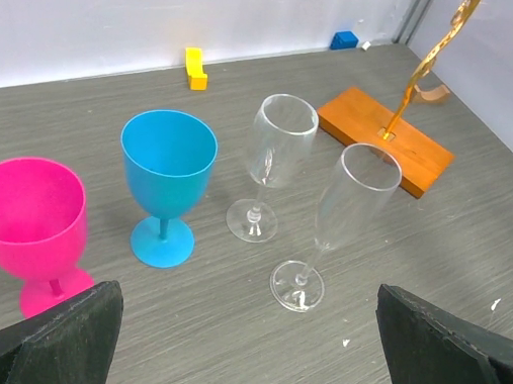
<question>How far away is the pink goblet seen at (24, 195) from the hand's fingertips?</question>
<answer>about 29.7 centimeters</answer>
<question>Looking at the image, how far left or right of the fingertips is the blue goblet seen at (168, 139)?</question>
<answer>left by 8.2 centimeters</answer>
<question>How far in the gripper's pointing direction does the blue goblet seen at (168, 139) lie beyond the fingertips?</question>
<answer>about 27.0 centimeters</answer>
